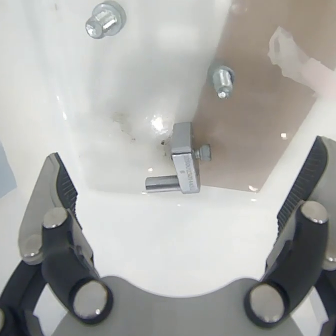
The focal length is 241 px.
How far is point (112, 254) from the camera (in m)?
0.245
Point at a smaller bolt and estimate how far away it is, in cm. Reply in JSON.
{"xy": [220, 79], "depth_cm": 11.2}
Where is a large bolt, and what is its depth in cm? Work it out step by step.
Location: (105, 18)
Endpoints: (98, 4), (111, 35)
Size in the image = sqrt((111 - 98)^2 + (35 - 4)^2) = 34 px
Actual size ≈ 1.4 cm
Depth = focal length * actual size / size in the image = 241 * 1.4 / 34 = 9.9 cm
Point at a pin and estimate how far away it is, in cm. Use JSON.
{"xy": [183, 169], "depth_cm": 12.7}
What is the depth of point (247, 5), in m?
0.101
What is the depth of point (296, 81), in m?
0.123
